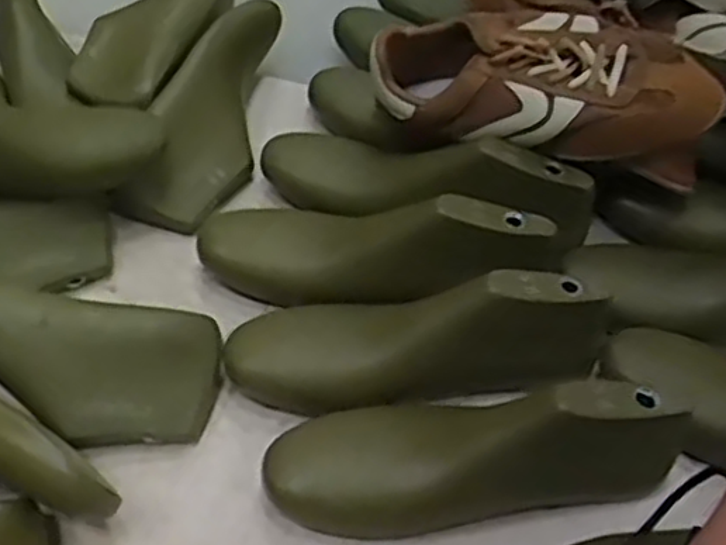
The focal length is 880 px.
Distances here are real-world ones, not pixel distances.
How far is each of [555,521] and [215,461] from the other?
220 mm

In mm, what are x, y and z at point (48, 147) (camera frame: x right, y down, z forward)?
(-227, -90, 609)

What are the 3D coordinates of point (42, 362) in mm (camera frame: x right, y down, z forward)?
(-207, 59, 549)

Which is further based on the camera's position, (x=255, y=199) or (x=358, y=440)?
(x=255, y=199)

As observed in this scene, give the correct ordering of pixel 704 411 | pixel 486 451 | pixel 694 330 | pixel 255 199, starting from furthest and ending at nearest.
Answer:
1. pixel 255 199
2. pixel 694 330
3. pixel 704 411
4. pixel 486 451

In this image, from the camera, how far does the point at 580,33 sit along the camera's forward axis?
66.1 centimetres

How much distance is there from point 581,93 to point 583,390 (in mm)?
236

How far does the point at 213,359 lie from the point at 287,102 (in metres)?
0.303

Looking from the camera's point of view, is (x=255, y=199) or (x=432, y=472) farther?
(x=255, y=199)

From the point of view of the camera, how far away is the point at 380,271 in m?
0.641

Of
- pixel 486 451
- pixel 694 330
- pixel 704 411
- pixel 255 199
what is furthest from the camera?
pixel 255 199

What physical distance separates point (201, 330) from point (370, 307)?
12.4 centimetres

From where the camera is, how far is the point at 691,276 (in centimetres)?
67.4

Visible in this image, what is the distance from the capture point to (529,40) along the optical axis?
0.657m

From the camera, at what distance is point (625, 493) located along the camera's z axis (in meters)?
0.591

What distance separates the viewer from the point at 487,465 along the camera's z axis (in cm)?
53.7

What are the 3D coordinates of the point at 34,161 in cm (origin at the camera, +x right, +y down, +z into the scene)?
(-23.4, -7.9, 60.2)

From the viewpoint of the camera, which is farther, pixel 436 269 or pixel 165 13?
pixel 165 13

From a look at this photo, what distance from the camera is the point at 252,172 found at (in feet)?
2.455

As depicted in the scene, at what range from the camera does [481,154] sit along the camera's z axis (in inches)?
26.12

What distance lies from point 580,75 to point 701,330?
0.205 metres

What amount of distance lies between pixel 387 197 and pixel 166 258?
182 millimetres

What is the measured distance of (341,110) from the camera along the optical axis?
77.7 centimetres
